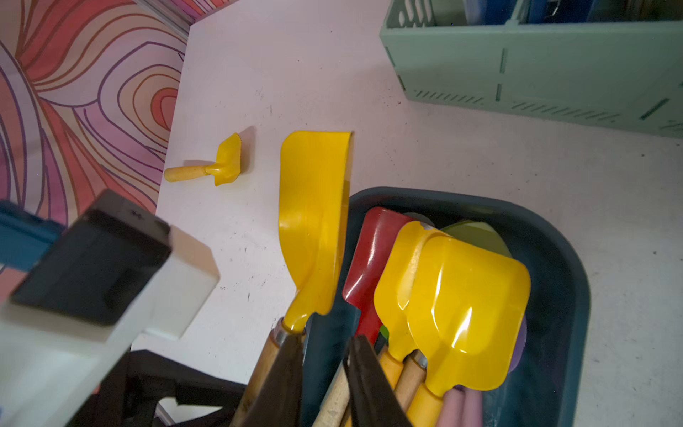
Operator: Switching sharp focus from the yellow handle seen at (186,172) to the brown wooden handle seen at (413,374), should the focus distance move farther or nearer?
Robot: Nearer.
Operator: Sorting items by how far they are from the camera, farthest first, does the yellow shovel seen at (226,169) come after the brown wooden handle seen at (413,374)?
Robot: No.
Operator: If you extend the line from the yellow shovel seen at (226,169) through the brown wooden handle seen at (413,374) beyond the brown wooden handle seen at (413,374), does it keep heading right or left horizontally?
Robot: Right.
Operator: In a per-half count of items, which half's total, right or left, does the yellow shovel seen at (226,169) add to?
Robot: Left.
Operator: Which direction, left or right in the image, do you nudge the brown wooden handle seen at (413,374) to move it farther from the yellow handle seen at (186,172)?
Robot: Right.
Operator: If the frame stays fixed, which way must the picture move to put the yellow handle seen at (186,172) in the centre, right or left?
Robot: Right.
